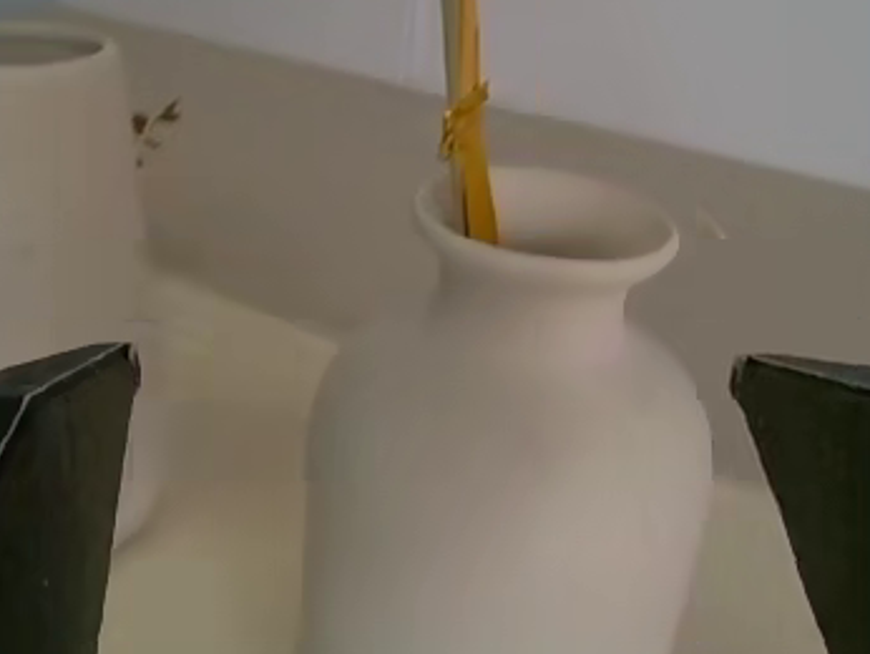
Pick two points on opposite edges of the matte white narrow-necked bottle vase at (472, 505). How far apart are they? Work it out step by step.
True span: about 7.7 cm
Edges: (309, 498), (708, 517)
Apparent span = sqrt((708 - 309)^2 + (517 - 498)^2) = 399 px
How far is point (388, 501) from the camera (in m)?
0.179
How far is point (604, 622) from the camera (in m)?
0.178
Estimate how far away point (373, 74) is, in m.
0.857
